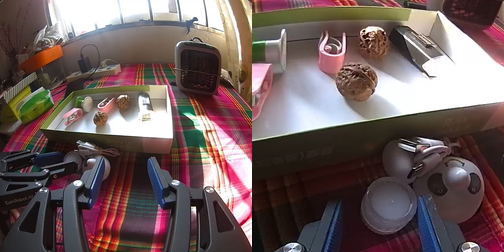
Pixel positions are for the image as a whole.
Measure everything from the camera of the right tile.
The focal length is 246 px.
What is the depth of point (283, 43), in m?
0.161
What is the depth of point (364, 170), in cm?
14.8
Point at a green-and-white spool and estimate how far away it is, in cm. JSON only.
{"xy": [266, 47], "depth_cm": 16.4}
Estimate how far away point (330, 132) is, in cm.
11.7
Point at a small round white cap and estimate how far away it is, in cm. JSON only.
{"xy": [388, 210], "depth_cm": 11.7}
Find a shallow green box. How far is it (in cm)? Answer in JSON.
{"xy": [260, 163], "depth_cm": 11.4}
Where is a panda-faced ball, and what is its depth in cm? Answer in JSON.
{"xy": [455, 189], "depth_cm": 13.1}
